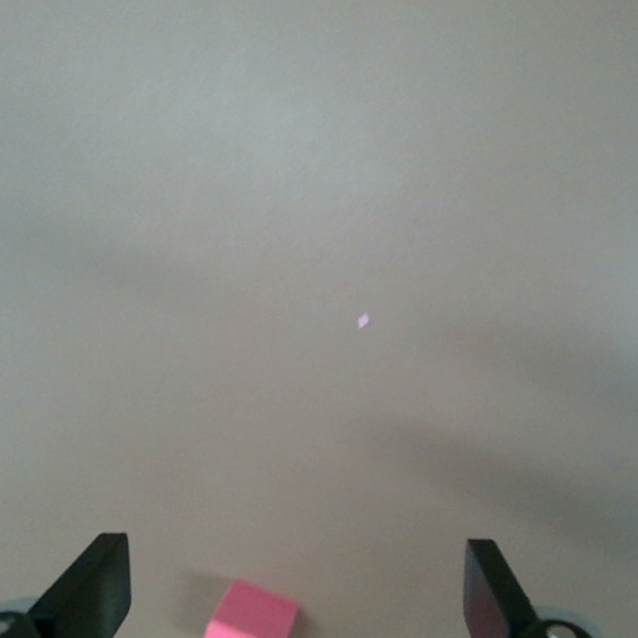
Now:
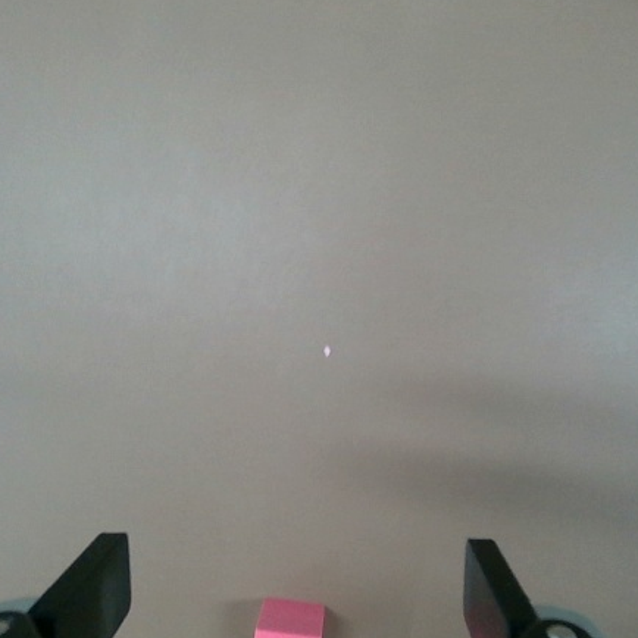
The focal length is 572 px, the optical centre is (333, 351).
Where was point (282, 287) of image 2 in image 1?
[324, 229]
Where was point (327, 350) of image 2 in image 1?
[362, 320]
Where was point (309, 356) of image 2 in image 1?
[340, 323]
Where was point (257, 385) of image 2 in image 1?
[270, 343]
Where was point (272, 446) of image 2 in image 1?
[274, 417]
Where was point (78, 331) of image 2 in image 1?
[75, 233]
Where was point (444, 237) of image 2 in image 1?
[547, 206]
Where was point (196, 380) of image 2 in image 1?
[200, 320]
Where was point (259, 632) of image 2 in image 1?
[214, 625]
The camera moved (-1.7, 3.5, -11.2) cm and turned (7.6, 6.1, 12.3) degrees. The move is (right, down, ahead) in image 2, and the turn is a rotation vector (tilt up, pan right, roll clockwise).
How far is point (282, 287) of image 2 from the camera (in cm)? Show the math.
In image 1: (324, 229)
Lens distortion: small
Without the rotation = (324, 229) rotated by (-7.6, -6.1, -12.3) degrees = (246, 316)
Disparity in x = 246 - 282 = -36 px
Pixels from centre = 246 - 333 = -87 px
Depth = (focal length · move right - pixels from centre · move ahead) / disparity = (572 · (-1.7) - (-87) · (-11.2)) / (-36) = (-972.4 - 974.4) / (-36) = -1946.8 / (-36) = 54.1 cm
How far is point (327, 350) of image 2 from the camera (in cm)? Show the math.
In image 1: (362, 320)
Lens distortion: small
Without the rotation = (362, 320) rotated by (-7.6, -6.1, -12.3) degrees = (302, 397)
Disparity in y = 397 - 350 = 47 px
Pixels from centre = 397 - 351 = 46 px
Depth = (focal length · move down - pixels from centre · move ahead) / disparity = (572 · 3.5 - 46 · (-11.2)) / 47 = (2002 - (-515.2)) / 47 = 2517.2 / 47 = 53.6 cm
